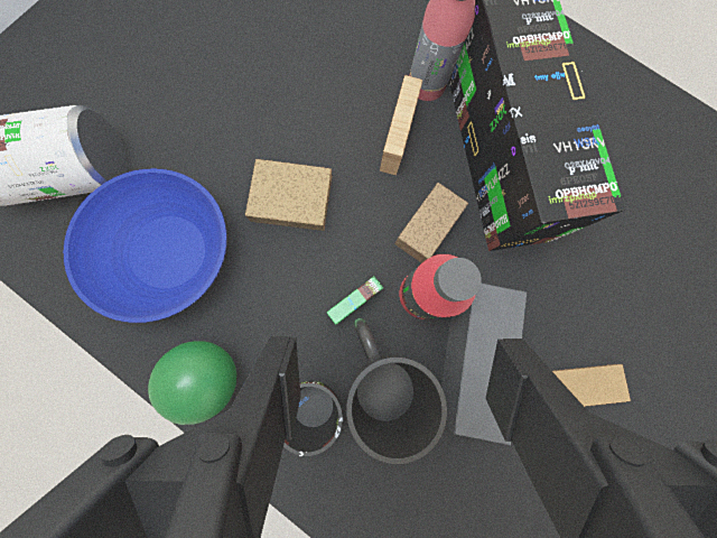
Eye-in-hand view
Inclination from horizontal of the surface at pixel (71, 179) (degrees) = 71
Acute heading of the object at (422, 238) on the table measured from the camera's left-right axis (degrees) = 54
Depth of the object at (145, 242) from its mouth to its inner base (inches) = 1.4
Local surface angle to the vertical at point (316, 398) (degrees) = 90
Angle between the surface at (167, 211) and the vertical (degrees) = 53
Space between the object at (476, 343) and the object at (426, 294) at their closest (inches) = 0.2
